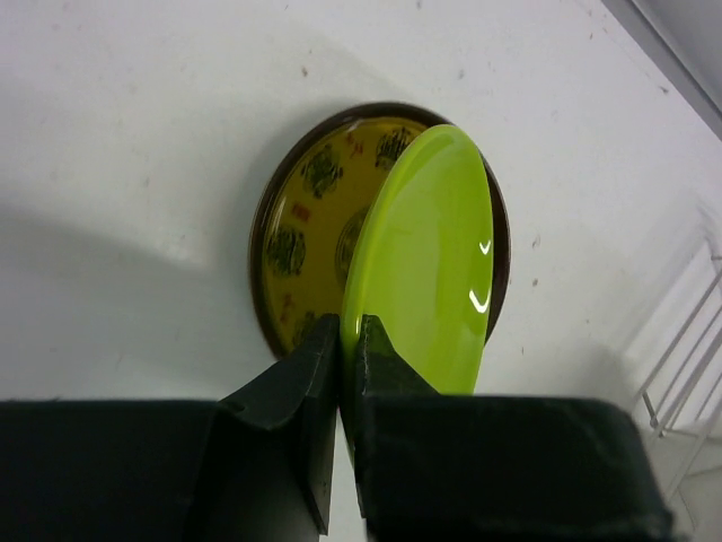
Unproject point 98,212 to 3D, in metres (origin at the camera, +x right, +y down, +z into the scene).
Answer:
(-0.100, -0.024, 0.165)

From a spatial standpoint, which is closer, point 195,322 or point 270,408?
point 270,408

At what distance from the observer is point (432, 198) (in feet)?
0.602

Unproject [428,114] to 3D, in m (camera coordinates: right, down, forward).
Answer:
(0.032, -0.081, 0.218)

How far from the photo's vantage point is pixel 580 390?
324mm

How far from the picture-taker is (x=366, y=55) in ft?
0.704

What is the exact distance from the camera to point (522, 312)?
0.286m

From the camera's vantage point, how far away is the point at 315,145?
18.7cm

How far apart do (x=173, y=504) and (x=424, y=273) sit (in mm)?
168

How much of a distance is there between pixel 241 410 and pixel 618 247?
1.124 ft

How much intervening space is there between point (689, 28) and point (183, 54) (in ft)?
1.281

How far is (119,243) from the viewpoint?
16.9cm

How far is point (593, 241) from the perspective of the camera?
0.318 meters

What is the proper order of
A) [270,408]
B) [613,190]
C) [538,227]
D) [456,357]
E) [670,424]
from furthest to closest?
[670,424] → [613,190] → [538,227] → [456,357] → [270,408]

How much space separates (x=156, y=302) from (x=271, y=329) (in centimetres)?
4.7

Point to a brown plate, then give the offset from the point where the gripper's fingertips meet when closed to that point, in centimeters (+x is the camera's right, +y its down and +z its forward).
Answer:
(310, 216), offset (-1.8, -4.4, 4.7)

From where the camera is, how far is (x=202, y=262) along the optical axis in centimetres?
18.5
